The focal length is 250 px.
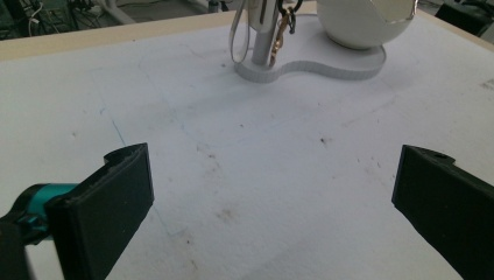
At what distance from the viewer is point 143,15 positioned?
166.6 centimetres

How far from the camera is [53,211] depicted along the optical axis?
52 mm

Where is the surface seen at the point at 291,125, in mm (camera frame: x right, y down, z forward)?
(47, -16, 269)

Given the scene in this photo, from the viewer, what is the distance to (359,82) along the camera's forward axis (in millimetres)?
345

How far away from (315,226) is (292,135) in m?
0.094

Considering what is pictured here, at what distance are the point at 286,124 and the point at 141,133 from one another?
0.143 meters

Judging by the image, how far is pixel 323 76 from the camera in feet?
1.114

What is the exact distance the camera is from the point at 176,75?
29.6 cm

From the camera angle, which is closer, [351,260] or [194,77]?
[351,260]

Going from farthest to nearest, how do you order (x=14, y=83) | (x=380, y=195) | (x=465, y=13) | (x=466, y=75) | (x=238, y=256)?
1. (x=465, y=13)
2. (x=466, y=75)
3. (x=14, y=83)
4. (x=380, y=195)
5. (x=238, y=256)

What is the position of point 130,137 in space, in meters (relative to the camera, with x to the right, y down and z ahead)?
(-0.106, -0.003, 0.228)

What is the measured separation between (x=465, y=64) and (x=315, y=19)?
0.896 ft

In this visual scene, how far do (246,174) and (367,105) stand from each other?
0.191 metres

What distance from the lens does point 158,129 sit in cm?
23.9

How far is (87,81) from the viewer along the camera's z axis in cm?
26.7

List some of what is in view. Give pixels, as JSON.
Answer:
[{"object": "keyring", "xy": [283, 21]}]

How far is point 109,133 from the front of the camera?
227 millimetres

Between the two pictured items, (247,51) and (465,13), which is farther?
(465,13)
